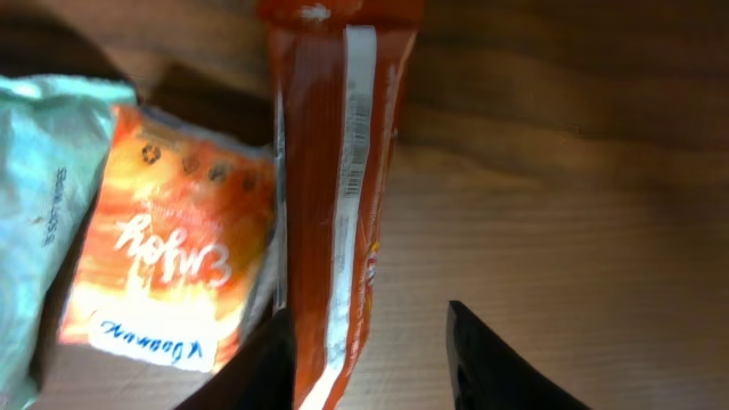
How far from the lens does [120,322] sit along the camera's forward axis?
0.108 meters

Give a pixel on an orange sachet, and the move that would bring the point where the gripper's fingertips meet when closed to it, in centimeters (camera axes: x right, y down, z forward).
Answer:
(171, 251), offset (-5.3, -2.2, 0.7)

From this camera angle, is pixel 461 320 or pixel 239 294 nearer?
pixel 461 320

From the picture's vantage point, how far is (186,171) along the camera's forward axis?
3.90 inches

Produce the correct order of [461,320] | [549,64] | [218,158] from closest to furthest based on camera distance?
[461,320] → [218,158] → [549,64]

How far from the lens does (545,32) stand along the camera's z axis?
14.2 cm

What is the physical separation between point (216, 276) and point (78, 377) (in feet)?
0.295

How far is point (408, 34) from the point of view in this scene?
119mm

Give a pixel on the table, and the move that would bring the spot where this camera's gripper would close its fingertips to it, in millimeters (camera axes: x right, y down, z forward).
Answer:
[570, 228], offset (93, -24, 68)

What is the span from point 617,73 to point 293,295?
6.09 inches

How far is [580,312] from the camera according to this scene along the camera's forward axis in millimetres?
175

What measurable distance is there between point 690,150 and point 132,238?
22.3 cm

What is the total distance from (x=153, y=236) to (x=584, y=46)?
16.8 cm

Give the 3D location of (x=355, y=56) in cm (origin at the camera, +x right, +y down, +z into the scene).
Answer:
(-0.2, -4.3, 10.8)

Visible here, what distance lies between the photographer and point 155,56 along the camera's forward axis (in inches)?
4.78

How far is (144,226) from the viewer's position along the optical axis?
0.100 metres

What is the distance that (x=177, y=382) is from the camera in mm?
149

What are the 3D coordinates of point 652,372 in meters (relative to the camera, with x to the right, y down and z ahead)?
(0.152, 0.089, 0.191)

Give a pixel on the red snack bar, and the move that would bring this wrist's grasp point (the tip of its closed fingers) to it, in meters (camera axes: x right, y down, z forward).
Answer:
[336, 171], offset (-0.007, -0.044, 0.015)

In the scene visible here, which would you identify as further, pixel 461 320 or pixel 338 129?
pixel 338 129
